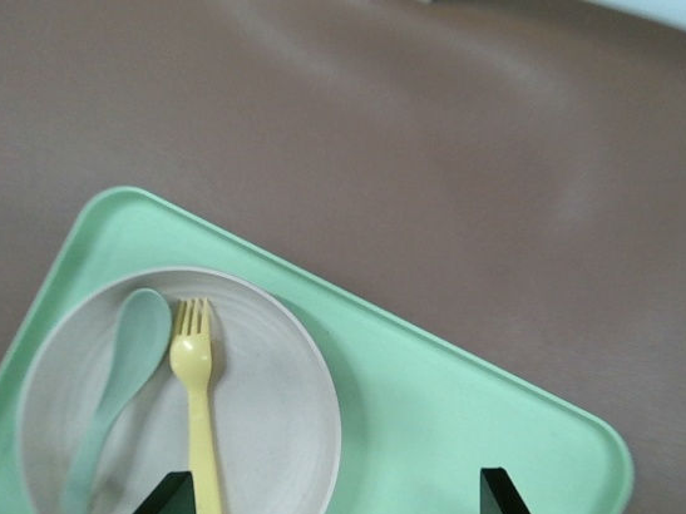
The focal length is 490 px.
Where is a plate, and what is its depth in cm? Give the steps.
Position in the image: (274, 398)
Edge pixels: (34, 358), (329, 500)
Apparent size = √((329 - 34)² + (500 - 358)²) = 327 px
Real size ≈ 19.5 cm
Distance from the camera = focal length × real size / apparent size = 490 × 19.5 / 327 = 29.2 cm
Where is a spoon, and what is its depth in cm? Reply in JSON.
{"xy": [146, 316], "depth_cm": 29.0}
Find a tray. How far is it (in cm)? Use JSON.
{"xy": [433, 414], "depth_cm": 29.5}
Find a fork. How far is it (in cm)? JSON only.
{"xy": [189, 347], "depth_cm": 28.7}
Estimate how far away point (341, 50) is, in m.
0.32
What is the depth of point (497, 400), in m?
0.29
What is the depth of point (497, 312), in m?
0.30
